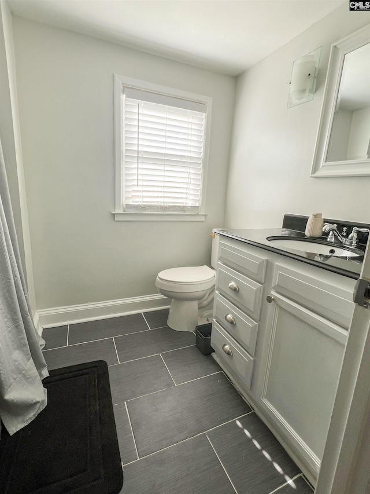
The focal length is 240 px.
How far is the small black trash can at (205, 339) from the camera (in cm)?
178.2
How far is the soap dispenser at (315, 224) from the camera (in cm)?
138.8
